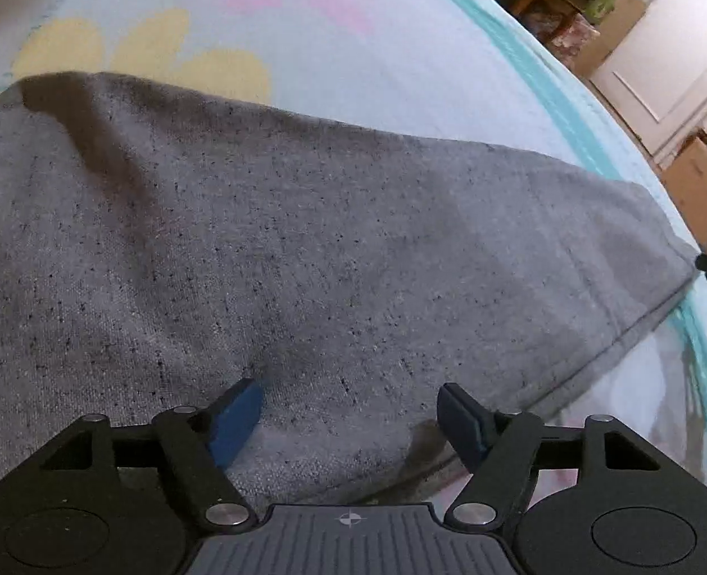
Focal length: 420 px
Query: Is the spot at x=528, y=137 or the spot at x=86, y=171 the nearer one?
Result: The spot at x=86, y=171
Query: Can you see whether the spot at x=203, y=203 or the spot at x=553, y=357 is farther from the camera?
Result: The spot at x=553, y=357
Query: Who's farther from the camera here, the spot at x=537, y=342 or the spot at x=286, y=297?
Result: The spot at x=537, y=342
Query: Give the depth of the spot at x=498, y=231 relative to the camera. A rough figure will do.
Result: About 231 mm
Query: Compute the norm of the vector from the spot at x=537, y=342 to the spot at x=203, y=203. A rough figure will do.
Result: About 172 mm
